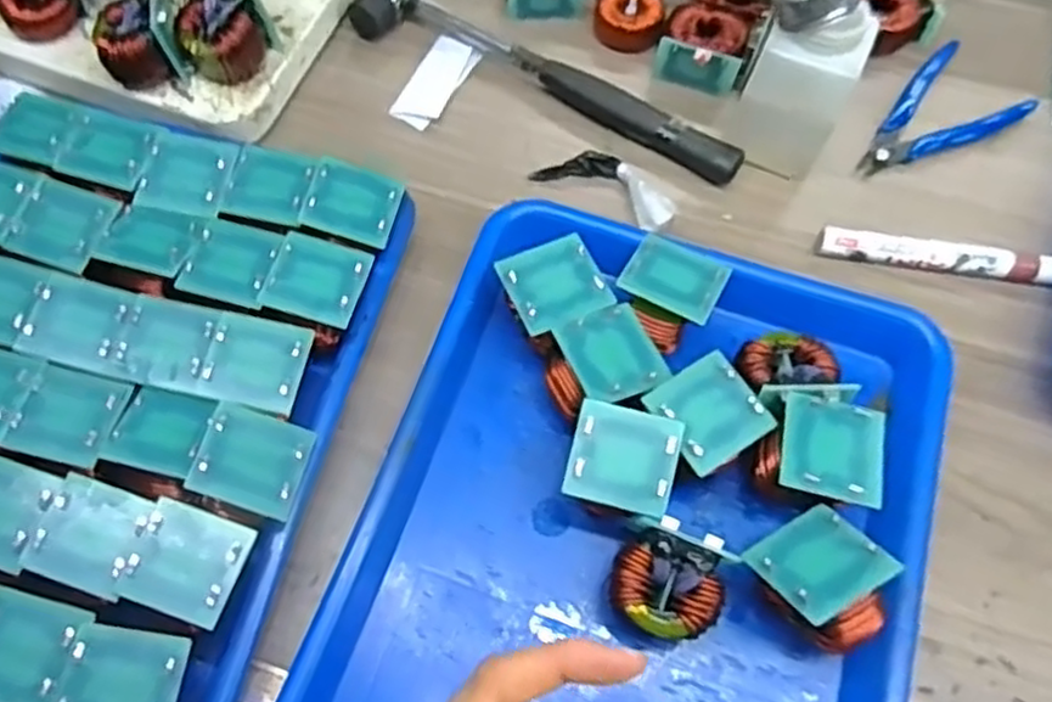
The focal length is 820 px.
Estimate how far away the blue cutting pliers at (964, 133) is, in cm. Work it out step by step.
Opposite edges: (960, 42), (862, 175)
Real size parallel to the image plane ≈ 10.1 cm
Size in pixels = √((960 - 862)² + (175 - 42)²) = 165 px
Depth = focal length × real size / size in pixels = 820 × 10.1 / 165 = 50.2 cm
